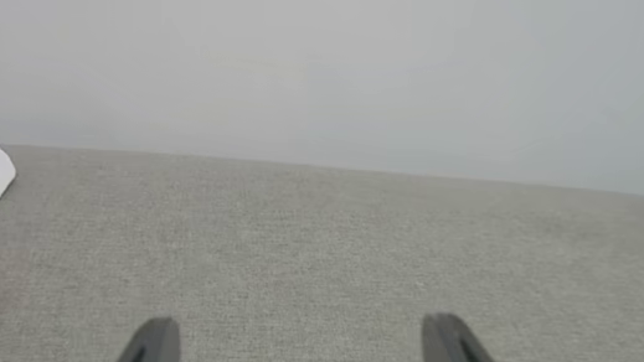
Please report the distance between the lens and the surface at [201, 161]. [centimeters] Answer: 45.3cm
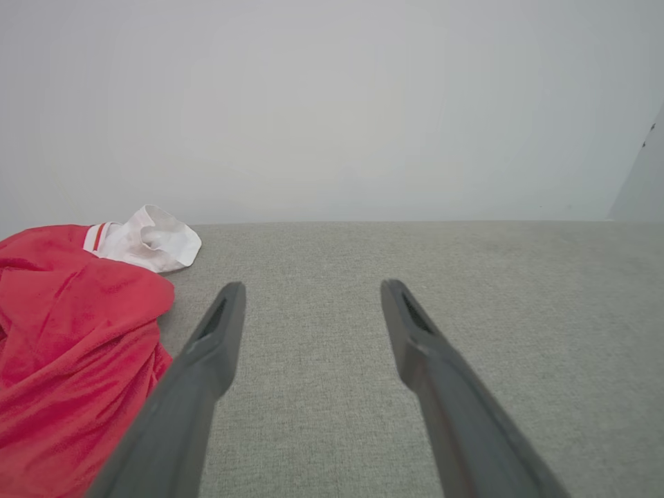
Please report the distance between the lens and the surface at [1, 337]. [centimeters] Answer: 24.7cm
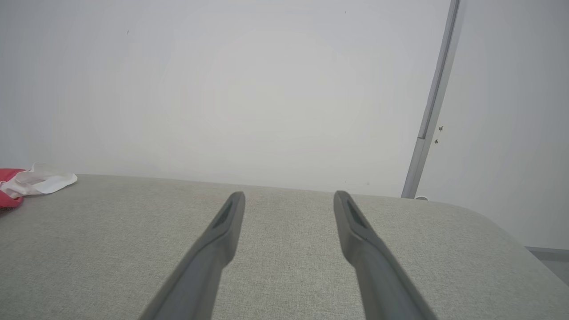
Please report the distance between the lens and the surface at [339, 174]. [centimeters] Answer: 65.6cm
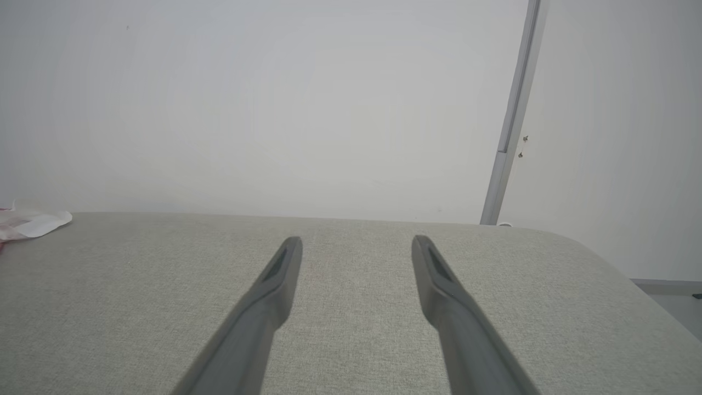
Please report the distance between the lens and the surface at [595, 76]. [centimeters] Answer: 57.7cm
